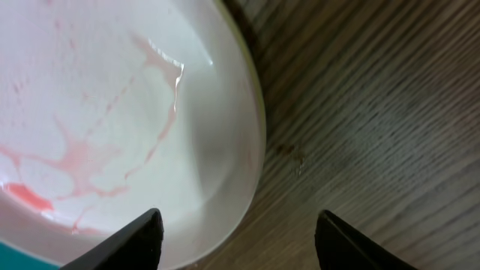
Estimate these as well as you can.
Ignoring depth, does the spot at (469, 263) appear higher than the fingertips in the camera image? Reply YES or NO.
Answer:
NO.
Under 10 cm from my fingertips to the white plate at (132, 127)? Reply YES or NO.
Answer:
YES.
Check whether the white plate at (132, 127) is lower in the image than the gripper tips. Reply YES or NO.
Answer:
NO.
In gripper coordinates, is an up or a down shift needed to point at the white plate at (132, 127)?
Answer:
Up.
